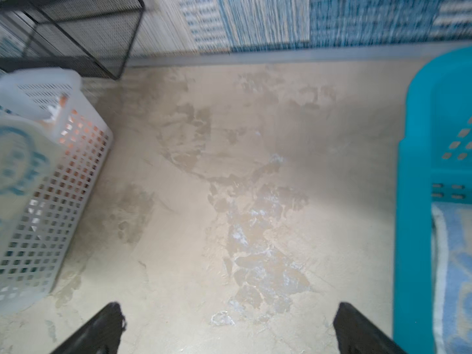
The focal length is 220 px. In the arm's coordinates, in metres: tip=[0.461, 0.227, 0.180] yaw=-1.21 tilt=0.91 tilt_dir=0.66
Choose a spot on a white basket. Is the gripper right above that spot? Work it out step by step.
White basket: at (54, 217)
Going straight down, the gripper lands at: (279, 300)
Error right in the picture: about -0.305 m
Error up in the picture: about 0.103 m
Picture right, in the arm's axes = (cos(yaw), sin(yaw)) = (cos(-1.21), sin(-1.21)) = (0.353, -0.936)
Picture up, in the arm's axes = (-sin(yaw), cos(yaw)) = (0.936, 0.353)
Move = error right * picture right + error up * picture up = -0.305 * (0.353, -0.936) + 0.103 * (0.936, 0.353) = (-0.011, 0.322) m
New position = tip + move = (0.461, 0.227) + (-0.011, 0.322) = (0.450, 0.549) m
Distance to move = sqrt((-0.011)^2 + 0.322^2) = 0.322 m
Lined up (within 0.02 m)? 0.322 >= 0.02, so no
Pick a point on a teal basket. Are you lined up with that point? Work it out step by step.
Teal basket: at (461, 135)
Going straight down, the gripper lands at: (279, 300)
Error right in the picture: about 0.162 m
Error up in the picture: about 0.116 m
Picture right, in the arm's axes = (cos(yaw), sin(yaw)) = (cos(-1.21), sin(-1.21)) = (0.353, -0.936)
Picture up, in the arm's axes = (-sin(yaw), cos(yaw)) = (0.936, 0.353)
Move = error right * picture right + error up * picture up = 0.162 * (0.353, -0.936) + 0.116 * (0.936, 0.353) = (0.166, -0.111) m
New position = tip + move = (0.461, 0.227) + (0.166, -0.111) = (0.627, 0.116) m
Distance to move = sqrt(0.166^2 + (-0.111)^2) = 0.200 m
Lined up (within 0.02 m)? 0.200 >= 0.02, so no
